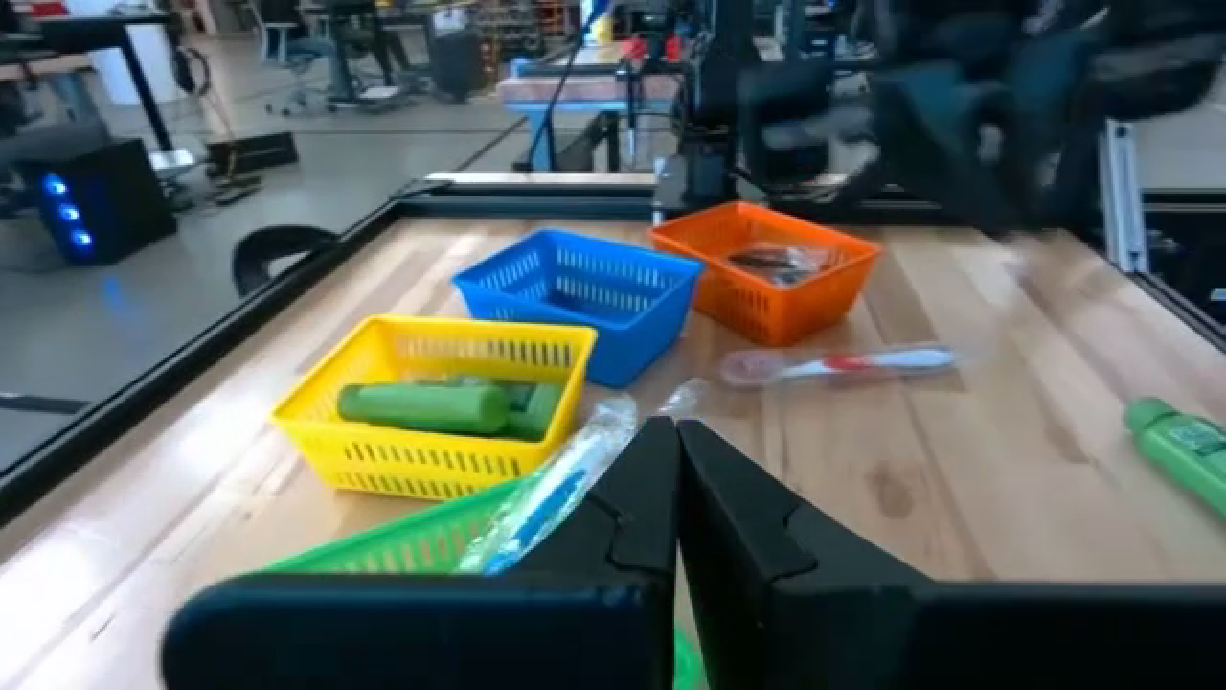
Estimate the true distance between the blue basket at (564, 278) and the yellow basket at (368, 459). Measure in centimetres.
24

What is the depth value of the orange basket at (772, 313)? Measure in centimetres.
42

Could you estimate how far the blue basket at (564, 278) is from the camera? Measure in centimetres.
51

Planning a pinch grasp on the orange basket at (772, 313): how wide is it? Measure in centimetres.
16

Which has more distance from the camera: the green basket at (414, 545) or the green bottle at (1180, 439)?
green bottle

